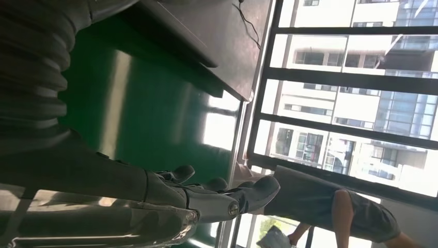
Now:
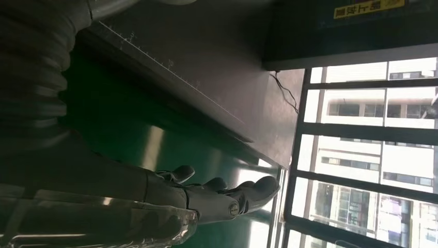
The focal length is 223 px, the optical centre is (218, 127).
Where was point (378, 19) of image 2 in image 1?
out of view
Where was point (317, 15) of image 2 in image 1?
out of view
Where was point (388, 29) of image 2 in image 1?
out of view
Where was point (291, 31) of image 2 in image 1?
out of view
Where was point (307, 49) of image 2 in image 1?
out of view
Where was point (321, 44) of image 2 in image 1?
out of view
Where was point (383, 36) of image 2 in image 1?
out of view
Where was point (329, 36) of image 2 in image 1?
out of view
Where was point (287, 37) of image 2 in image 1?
out of view
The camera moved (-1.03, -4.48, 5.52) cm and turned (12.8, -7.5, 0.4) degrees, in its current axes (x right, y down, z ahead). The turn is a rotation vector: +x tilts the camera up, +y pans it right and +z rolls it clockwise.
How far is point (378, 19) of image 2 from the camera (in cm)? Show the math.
Same point in image 1: out of view, so can't triangulate
Depth by eye ≈ 30.0 cm
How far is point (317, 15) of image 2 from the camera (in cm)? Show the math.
Same point in image 1: out of view, so can't triangulate
Depth by eye ≈ 35.1 cm
